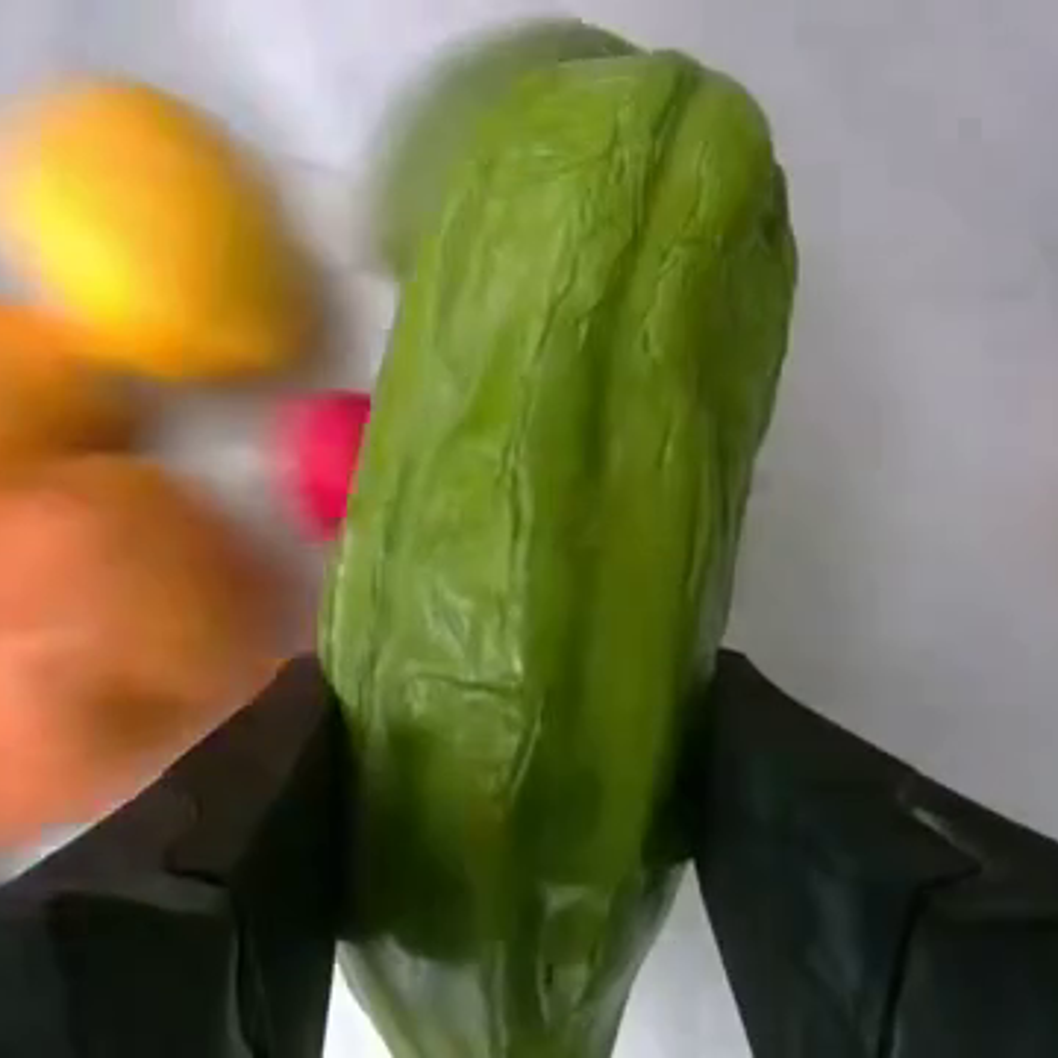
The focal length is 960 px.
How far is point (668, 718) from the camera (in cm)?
8.2
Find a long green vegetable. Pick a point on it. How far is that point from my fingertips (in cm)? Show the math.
Where the fingertips would meet: pixel (515, 704), depth ≈ 11.0 cm
Long green vegetable: pixel (551, 530), depth ≈ 7.7 cm
Ahead = object depth - fingertip depth = 7.7 - 11.0 = -3.3 cm
Right of the fingertips ≈ 0.0 cm
Down from the fingertips ≈ -2.0 cm
Total distance = √(ahead² + right² + down²) = √((-3.3)² + 0.0² + (-2.0)²) = 3.9 cm
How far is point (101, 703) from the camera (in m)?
0.152
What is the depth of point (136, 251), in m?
0.180
